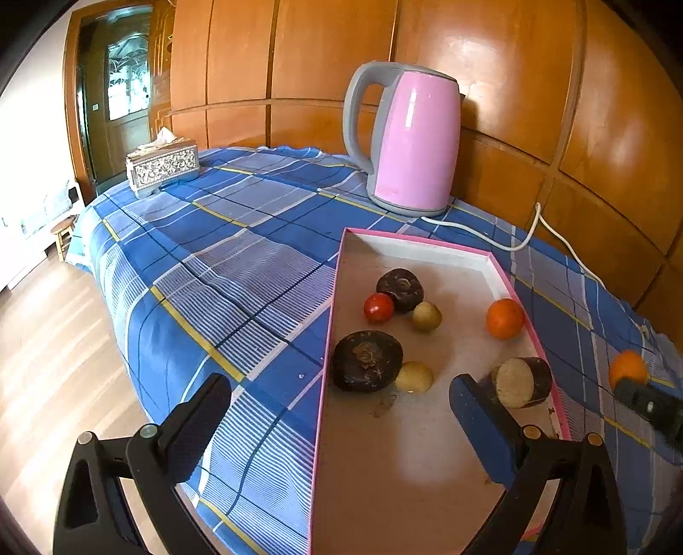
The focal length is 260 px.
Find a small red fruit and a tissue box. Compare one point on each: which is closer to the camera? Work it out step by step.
Small red fruit: pixel (378, 308), depth ≈ 21.4 cm
Tissue box: pixel (161, 167), depth ≈ 42.2 cm
Depths: 21.4 < 42.2
Closer: small red fruit
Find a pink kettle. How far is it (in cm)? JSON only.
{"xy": [410, 141], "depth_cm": 32.2}
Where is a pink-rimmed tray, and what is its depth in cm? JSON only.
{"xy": [427, 455], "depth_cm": 14.5}
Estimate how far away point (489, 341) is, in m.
0.221
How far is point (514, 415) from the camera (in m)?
0.165
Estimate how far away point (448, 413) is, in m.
0.168
